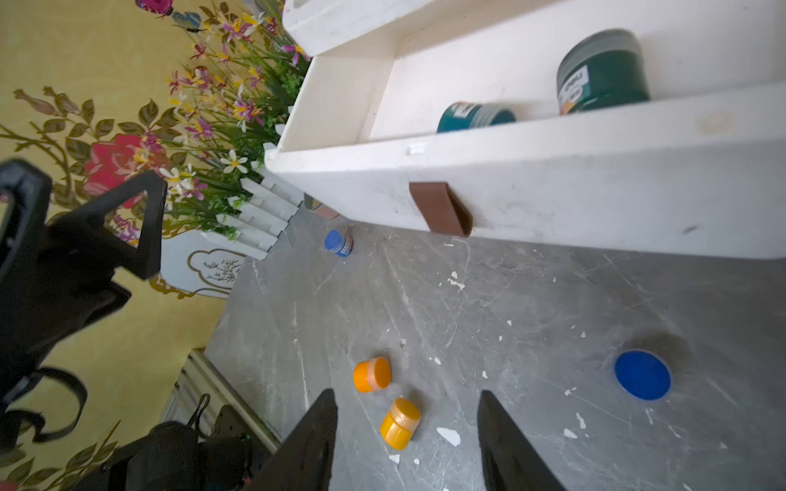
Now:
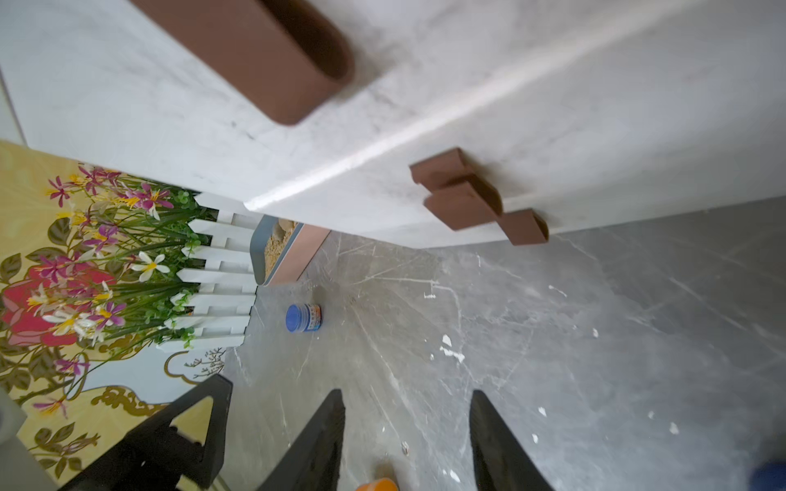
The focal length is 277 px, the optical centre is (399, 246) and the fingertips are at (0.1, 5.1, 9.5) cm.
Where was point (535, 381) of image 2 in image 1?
[509, 305]
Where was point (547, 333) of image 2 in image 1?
[524, 277]
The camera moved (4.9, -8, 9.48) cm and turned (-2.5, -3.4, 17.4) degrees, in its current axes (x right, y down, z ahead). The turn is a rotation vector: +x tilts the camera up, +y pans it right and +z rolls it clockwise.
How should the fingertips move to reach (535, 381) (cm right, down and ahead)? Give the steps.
In image 1: (509, 305)
Lens distortion: small
Without the rotation = (509, 305) rotated by (2.5, 3.4, -17.4) degrees = (539, 255)
Shift in y = 255 - 381 = -126 px
Pixels from centre = 255 - 246 = 9 px
Depth = (focal length · move down - pixels from centre · move ahead) / shift = (277 · (-8) - 9 · 9.48) / (-126) = (-2216 - 85.32) / (-126) = -2301.32 / (-126) = 18.3 cm
Right of the camera ≈ 9.0 cm
Down from the camera ≈ 8.4 cm
From the fingertips = (right, down, depth) - fingertips = (9.0, 8.4, 18.3) - (0.1, 5.1, 9.5) = (8.9, 3.3, 8.8) cm
Between the fingers? no
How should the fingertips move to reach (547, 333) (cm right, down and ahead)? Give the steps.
In image 1: (524, 277)
Lens distortion: small
Without the rotation = (524, 277) rotated by (2.5, 3.4, -17.4) degrees = (546, 223)
Shift in y = 223 - 333 = -110 px
Pixels from centre = 223 - 246 = -23 px
Depth = (focal length · move down - pixels from centre · move ahead) / shift = (277 · (-8) - (-23) · 9.48) / (-110) = (-2216 - (-218.04)) / (-110) = -1997.96 / (-110) = 18.2 cm
Right of the camera ≈ 9.7 cm
Down from the camera ≈ 5.3 cm
From the fingertips = (right, down, depth) - fingertips = (9.7, 5.3, 18.2) - (0.1, 5.1, 9.5) = (9.6, 0.2, 8.7) cm
Between the fingers? no
